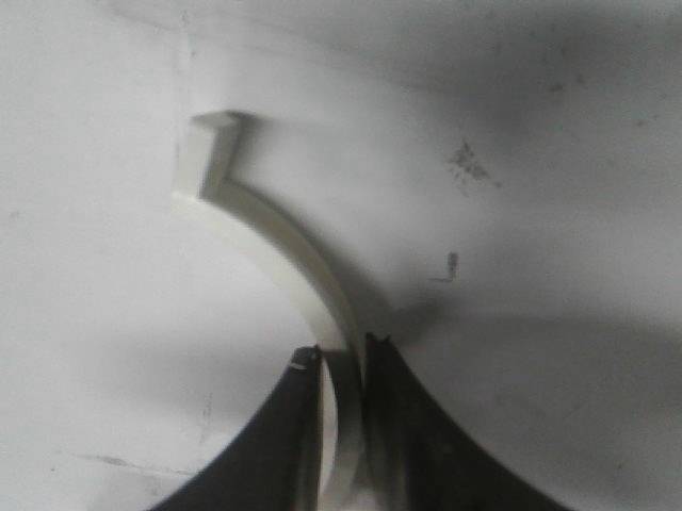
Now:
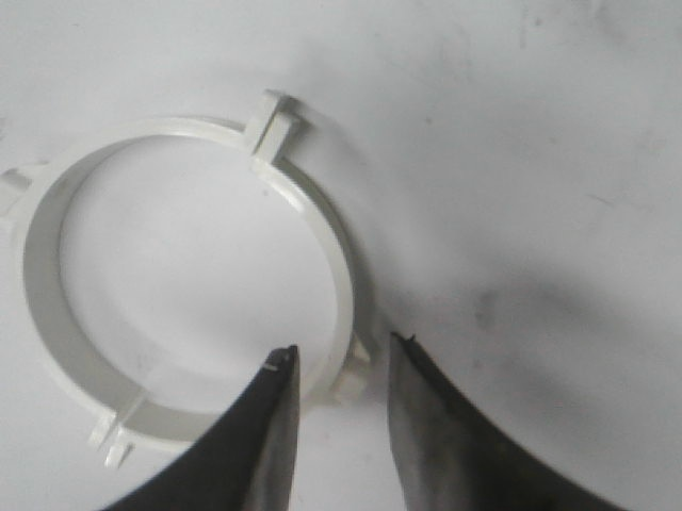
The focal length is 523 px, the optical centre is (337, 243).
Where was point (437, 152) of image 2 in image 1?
out of view
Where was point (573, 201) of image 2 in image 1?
out of view
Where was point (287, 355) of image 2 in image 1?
on the gripper
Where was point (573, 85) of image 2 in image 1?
out of view
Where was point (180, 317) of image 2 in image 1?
out of view
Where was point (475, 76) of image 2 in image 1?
out of view
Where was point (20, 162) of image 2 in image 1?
out of view
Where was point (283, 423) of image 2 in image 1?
on the gripper
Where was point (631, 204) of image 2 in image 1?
out of view
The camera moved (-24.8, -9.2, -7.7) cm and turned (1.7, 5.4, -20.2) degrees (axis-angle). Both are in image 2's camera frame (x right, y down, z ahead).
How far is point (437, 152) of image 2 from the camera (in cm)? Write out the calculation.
Same point in image 1: out of view, so can't triangulate
Estimated depth ≈ 18.7 cm
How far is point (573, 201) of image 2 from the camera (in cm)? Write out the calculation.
Same point in image 1: out of view, so can't triangulate
Estimated depth ≈ 18.9 cm
